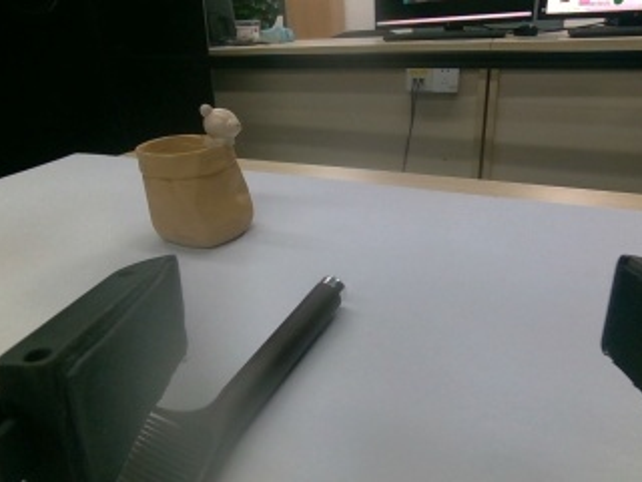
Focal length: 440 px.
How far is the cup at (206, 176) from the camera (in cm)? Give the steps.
Real size ≈ 7.4 cm
Edge pixels: (146, 190), (240, 169)
Size in the image = √((240 - 146)² + (190 - 169)²) = 96 px
Distance = focal length × real size / size in the image = 440 × 7.4 / 96 = 33.9 cm
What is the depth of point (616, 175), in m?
1.366
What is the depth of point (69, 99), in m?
1.418
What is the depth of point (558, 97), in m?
1.337
